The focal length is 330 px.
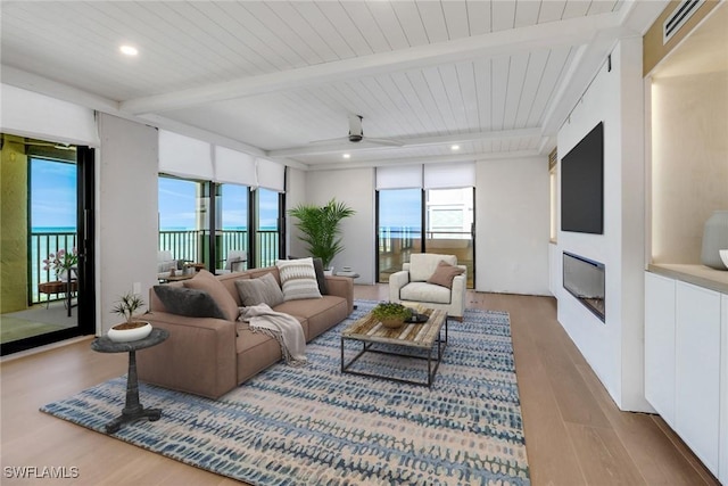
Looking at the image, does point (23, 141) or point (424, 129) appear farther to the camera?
point (424, 129)

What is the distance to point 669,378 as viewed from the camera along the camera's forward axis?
6.15 feet

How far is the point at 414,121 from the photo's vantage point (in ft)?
14.9

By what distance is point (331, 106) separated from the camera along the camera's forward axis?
3.98 meters

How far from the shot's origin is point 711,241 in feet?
6.00

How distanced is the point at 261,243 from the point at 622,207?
5824mm

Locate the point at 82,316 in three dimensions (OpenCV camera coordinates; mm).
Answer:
(-3159, 830, 3752)

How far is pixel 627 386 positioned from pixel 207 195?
5576 millimetres

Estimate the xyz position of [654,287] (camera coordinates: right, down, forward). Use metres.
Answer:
(1.78, 0.27, 2.05)

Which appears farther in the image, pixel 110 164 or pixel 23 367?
pixel 110 164

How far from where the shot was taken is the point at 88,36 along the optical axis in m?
2.50

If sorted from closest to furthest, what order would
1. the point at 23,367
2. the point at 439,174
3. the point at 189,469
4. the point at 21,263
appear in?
the point at 189,469 → the point at 23,367 → the point at 21,263 → the point at 439,174

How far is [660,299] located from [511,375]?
1.20 m

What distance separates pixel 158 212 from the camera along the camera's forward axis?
14.3ft

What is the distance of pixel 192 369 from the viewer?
2.35 m

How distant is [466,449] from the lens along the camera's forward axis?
1838 millimetres

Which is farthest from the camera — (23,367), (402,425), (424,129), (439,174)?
(439,174)

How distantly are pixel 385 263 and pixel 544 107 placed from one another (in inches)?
172

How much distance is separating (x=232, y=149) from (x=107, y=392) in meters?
4.12

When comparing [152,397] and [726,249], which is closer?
[726,249]

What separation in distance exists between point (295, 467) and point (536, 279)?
18.3 feet

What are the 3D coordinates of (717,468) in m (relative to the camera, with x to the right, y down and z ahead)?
(1.55, 0.99, 1.47)

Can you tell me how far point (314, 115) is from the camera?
432 centimetres
